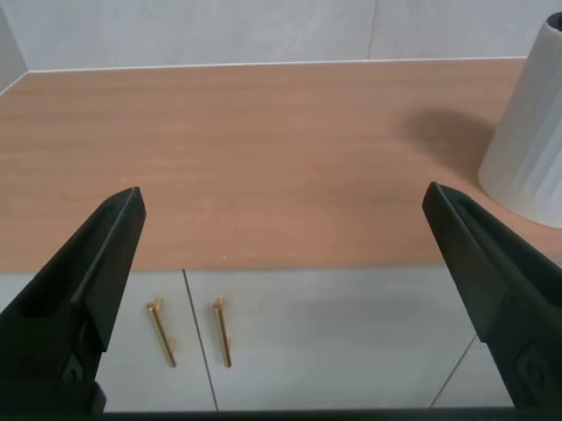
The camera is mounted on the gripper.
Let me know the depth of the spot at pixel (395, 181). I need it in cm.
51.8 centimetres
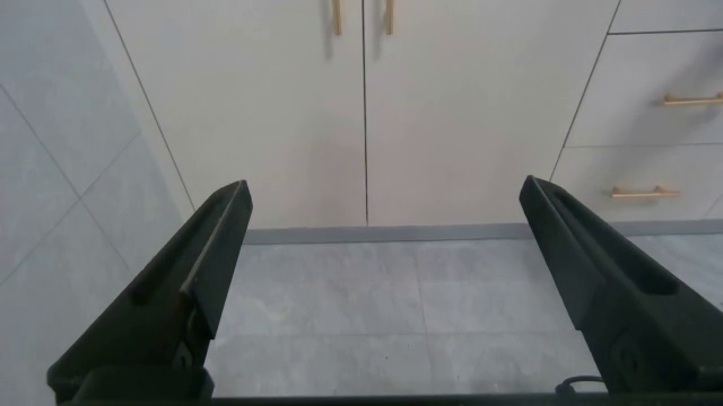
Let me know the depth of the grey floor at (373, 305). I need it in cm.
88.0 centimetres
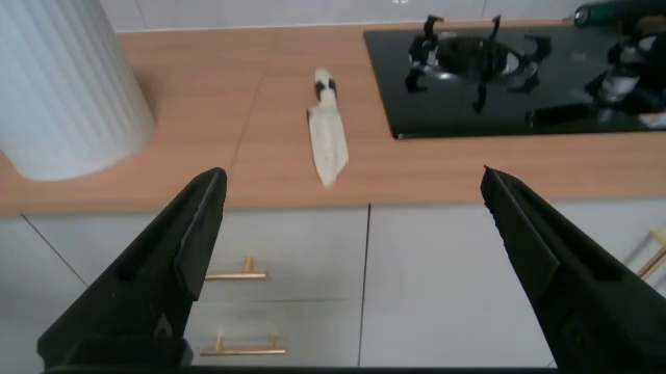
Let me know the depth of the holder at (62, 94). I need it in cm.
32.7 centimetres
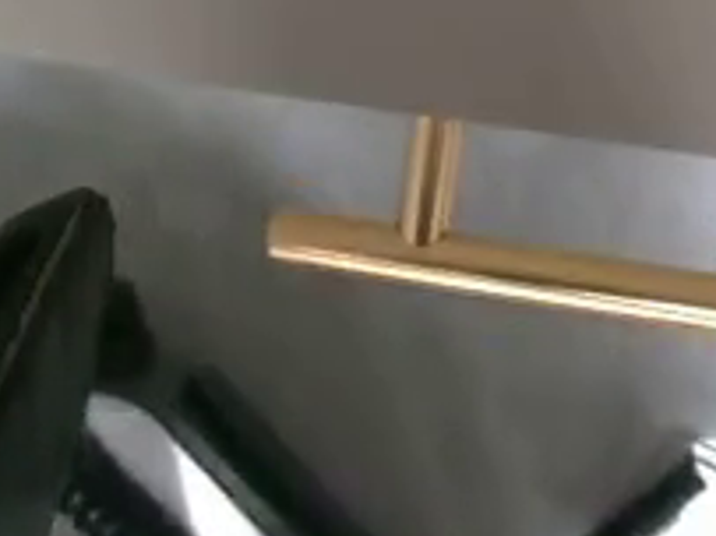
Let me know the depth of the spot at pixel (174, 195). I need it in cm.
72.0 centimetres
